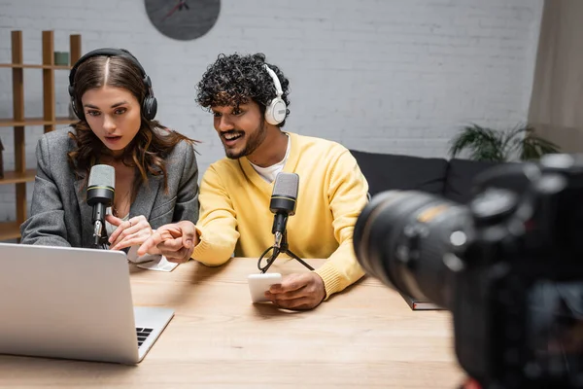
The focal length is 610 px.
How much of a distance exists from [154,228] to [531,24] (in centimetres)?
332

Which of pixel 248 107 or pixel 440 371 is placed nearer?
pixel 440 371

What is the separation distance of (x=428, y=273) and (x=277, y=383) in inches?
18.3

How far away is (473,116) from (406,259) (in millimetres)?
3742

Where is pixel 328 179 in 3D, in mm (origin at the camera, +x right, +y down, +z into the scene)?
(115, -46, 1867)

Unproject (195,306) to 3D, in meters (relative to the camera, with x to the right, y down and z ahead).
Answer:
(-0.21, 0.25, 1.33)

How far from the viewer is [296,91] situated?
157 inches

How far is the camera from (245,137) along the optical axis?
5.81ft

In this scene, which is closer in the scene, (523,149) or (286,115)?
(286,115)

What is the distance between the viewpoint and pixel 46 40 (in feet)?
10.6

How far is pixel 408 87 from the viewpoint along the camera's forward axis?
4086mm

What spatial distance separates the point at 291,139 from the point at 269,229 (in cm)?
31

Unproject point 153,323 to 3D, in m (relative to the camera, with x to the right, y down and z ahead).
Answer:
(-0.28, 0.26, 1.22)

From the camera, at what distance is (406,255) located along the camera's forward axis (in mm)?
686

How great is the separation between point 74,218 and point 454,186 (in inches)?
86.6

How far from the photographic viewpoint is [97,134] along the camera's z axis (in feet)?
5.57

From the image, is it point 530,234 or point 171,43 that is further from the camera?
point 171,43

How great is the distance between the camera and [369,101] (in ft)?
13.3

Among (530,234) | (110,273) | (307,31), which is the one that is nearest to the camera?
(530,234)

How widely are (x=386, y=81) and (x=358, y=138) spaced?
42 centimetres

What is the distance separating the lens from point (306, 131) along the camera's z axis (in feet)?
13.3

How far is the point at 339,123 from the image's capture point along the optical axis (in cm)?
407

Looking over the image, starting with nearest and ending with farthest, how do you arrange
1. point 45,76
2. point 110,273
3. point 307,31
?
1. point 110,273
2. point 45,76
3. point 307,31
